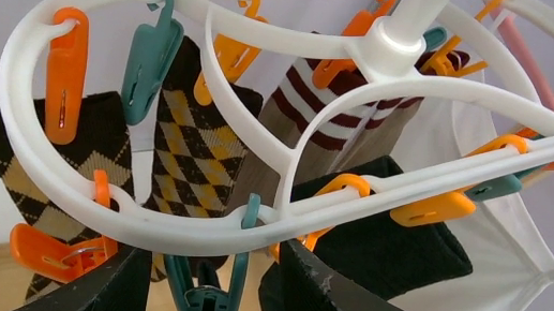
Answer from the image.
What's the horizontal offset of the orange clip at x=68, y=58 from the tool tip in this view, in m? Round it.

0.06 metres to the left

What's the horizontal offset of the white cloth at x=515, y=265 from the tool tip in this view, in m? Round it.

0.23 metres to the right

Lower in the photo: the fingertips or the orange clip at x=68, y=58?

The fingertips

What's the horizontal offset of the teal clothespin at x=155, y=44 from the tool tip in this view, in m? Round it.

0.03 metres to the left

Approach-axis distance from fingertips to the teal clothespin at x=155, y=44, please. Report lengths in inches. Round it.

Around 4 inches

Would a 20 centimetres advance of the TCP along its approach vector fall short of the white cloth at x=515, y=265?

No

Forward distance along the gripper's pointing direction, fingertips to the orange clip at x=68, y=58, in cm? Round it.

Around 6 centimetres

